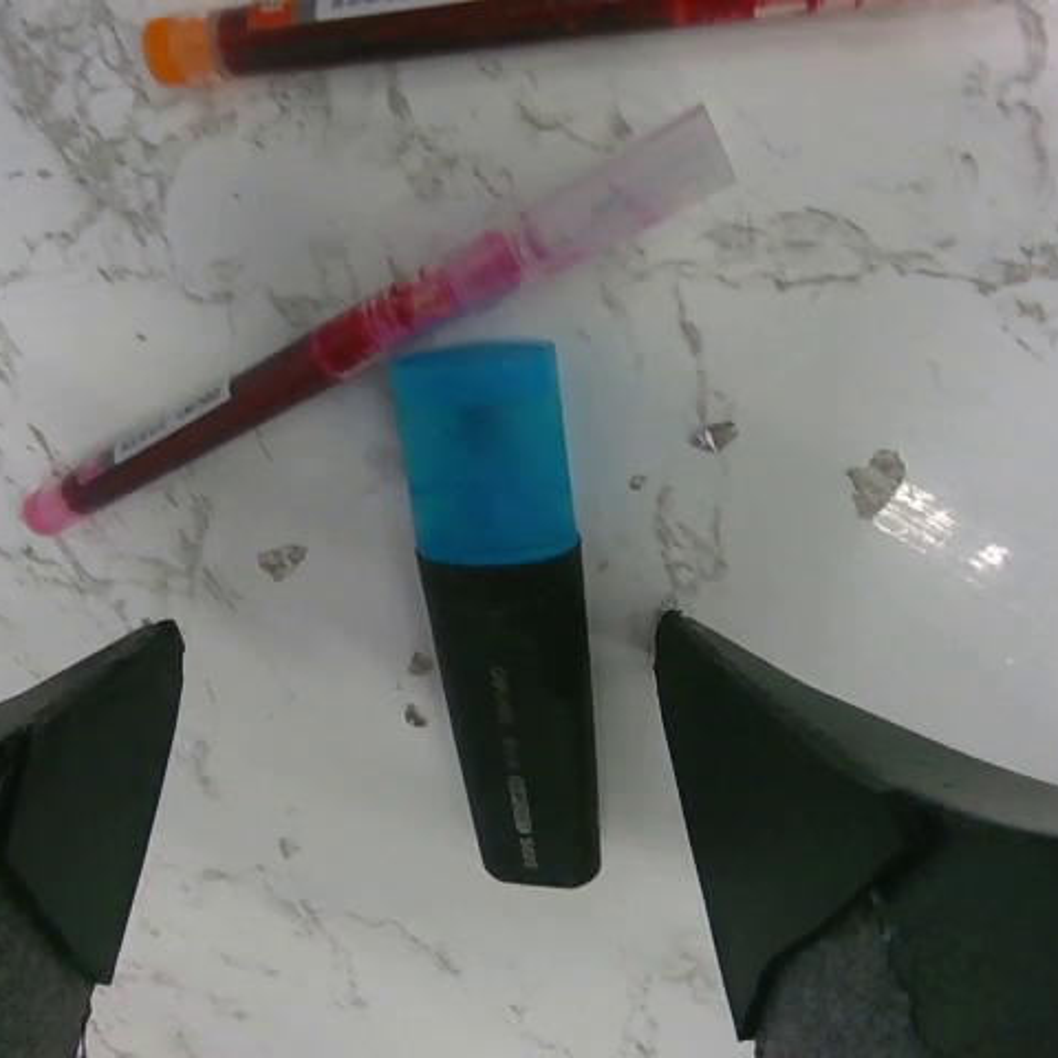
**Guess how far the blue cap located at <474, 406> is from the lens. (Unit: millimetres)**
Approx. 130 millimetres.

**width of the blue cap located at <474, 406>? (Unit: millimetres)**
Approx. 25 millimetres.

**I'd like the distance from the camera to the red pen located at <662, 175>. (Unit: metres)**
Approx. 0.12 metres.

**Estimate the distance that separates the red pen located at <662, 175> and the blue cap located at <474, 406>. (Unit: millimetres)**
Approx. 42 millimetres.

